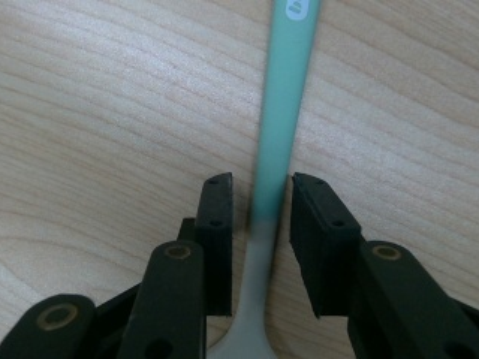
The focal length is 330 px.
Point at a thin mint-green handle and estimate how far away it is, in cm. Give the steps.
Location: (292, 32)
Opposite edges: (261, 218), (294, 19)
Size in the image = √((294 − 261)² + (218 − 19)²) = 202 px
Actual size ≈ 6.5 cm
Distance from the camera = focal length × actual size / size in the image = 330 × 6.5 / 202 = 10.6 cm
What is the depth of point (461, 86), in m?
0.113
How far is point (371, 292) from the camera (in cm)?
6.2
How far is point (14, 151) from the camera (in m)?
0.114
